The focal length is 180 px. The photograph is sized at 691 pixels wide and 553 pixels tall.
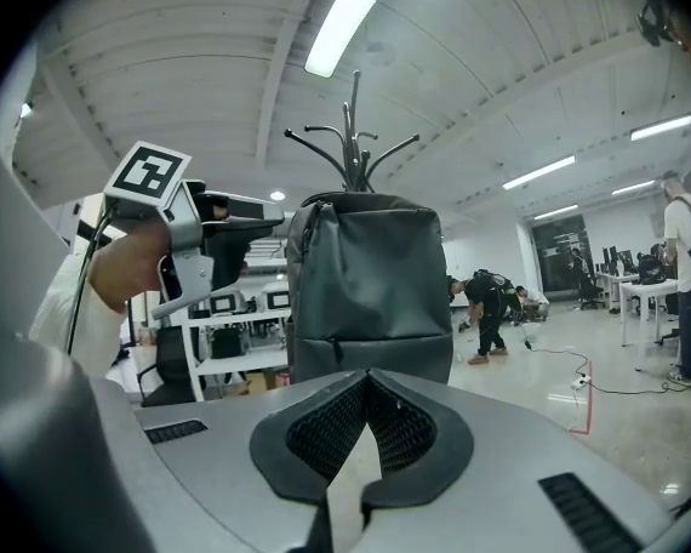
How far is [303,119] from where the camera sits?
5.065ft

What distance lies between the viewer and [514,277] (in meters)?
3.041

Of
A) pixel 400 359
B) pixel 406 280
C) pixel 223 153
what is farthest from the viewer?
pixel 223 153

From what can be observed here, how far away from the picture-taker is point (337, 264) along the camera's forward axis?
0.901 ft

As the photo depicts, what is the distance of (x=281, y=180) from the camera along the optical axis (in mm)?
2328

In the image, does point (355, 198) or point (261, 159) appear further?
point (261, 159)

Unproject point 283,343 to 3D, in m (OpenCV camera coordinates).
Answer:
(-0.648, 0.680, 1.773)

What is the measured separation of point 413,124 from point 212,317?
277.1cm

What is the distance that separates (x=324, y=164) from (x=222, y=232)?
251.6cm

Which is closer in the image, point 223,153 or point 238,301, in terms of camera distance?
point 238,301

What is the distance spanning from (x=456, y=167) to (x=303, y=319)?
318.9 cm

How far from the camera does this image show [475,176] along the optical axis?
2.429 meters

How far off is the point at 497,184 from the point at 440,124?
205.6cm

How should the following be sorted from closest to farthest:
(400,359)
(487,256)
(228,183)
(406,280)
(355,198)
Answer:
(400,359)
(406,280)
(355,198)
(228,183)
(487,256)

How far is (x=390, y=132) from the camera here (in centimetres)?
177.9

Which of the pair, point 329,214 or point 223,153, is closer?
point 329,214

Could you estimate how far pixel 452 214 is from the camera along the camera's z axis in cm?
346.5

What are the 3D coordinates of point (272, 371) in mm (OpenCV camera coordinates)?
(-645, 806, 1422)

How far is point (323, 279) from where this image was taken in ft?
0.877

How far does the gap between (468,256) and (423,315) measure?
4.518 metres

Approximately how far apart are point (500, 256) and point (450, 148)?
2904 mm

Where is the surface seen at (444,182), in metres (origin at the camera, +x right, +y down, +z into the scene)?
(1.665, -1.652, 2.691)

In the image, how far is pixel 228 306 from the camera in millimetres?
1423
